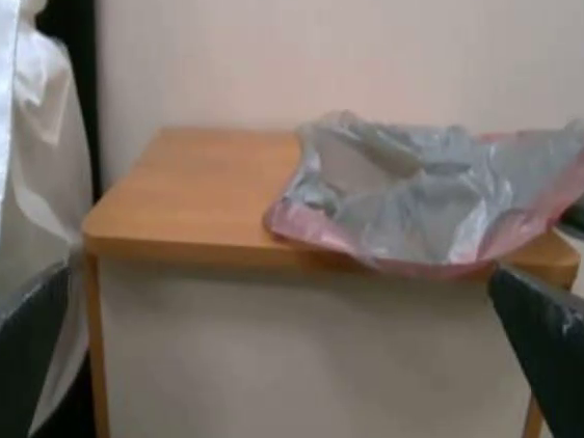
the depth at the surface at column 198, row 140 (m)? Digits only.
0.641
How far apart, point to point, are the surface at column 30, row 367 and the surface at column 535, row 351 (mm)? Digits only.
105
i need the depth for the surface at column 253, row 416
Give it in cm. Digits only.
43.3
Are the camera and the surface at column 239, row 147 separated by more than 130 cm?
no
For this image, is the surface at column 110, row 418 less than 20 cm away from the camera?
no
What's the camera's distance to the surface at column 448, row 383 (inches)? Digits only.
16.9
